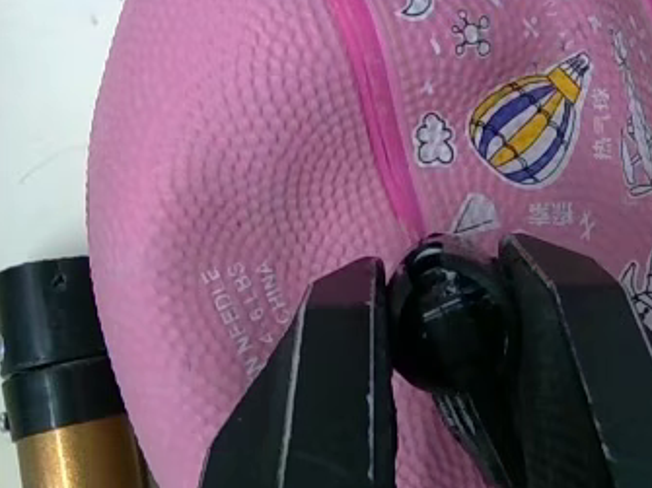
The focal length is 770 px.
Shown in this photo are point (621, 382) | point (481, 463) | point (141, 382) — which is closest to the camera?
point (621, 382)

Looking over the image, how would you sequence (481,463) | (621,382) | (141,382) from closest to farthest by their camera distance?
(621,382) → (481,463) → (141,382)

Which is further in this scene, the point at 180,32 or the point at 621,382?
the point at 180,32

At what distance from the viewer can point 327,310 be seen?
8.4cm

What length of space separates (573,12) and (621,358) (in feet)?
0.233

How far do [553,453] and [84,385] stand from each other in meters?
0.129

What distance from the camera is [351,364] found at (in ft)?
0.245

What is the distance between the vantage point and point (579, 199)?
0.408ft

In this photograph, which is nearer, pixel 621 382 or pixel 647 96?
pixel 621 382

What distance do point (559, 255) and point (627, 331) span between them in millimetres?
21

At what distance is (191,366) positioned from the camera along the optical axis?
0.394 ft

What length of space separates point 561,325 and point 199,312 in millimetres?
62

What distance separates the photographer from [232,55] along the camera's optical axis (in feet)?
0.390

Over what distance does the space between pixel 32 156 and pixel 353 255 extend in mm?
123

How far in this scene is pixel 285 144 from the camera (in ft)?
0.394

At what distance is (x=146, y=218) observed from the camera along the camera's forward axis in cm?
12.0

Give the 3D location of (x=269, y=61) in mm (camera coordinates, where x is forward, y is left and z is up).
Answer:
(118, 9, 28)

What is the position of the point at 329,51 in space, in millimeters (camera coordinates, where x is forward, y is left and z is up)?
(118, -1, 30)

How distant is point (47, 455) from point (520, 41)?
0.433ft

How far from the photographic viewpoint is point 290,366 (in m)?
0.075

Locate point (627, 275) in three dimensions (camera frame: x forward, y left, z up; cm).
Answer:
(11.8, -4.8, -0.5)

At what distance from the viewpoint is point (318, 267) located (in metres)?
0.125
